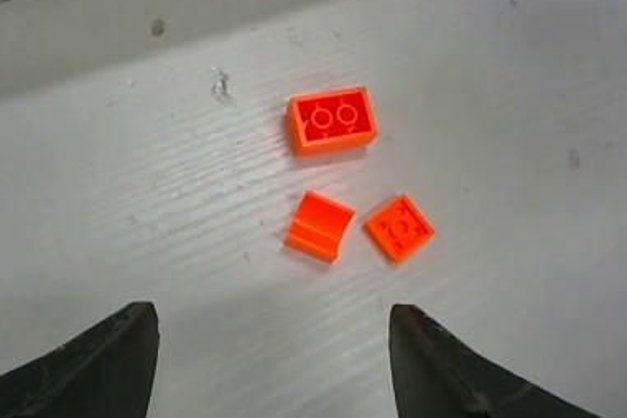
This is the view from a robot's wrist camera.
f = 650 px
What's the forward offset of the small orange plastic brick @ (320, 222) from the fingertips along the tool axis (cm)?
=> 4.5
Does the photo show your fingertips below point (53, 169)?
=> yes
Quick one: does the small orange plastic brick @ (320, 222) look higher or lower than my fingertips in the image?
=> higher
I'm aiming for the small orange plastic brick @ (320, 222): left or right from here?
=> right
